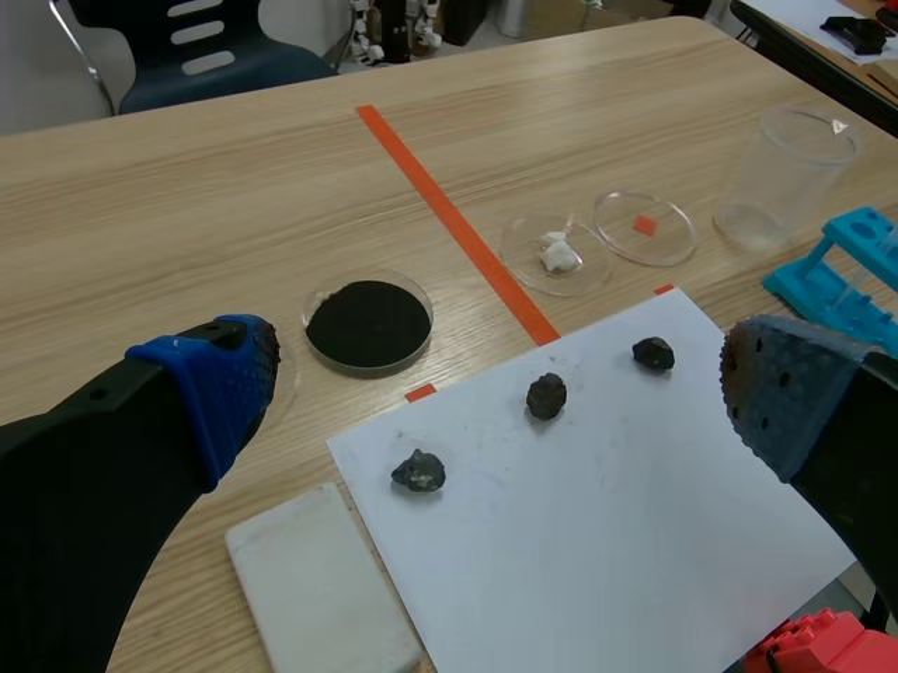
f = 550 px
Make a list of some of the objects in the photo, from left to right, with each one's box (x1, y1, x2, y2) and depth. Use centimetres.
1. dark blue chair: [49, 0, 337, 114], 113.0 cm
2. petri dish: [255, 324, 300, 437], 34.9 cm
3. petri dish: [302, 269, 434, 379], 37.9 cm
4. white paper sheet: [328, 292, 853, 673], 32.3 cm
5. dark rock: [391, 449, 446, 492], 30.3 cm
6. petri dish: [498, 215, 612, 297], 44.8 cm
7. dark rock: [526, 373, 567, 421], 34.1 cm
8. white chunk: [540, 240, 579, 272], 42.9 cm
9. petri dish: [592, 191, 697, 266], 47.9 cm
10. dark rock: [633, 336, 675, 372], 37.5 cm
11. red plastic part: [633, 215, 658, 237], 48.1 cm
12. clear plastic cup: [716, 108, 860, 250], 41.0 cm
13. blue test tube rack: [763, 208, 898, 358], 43.4 cm

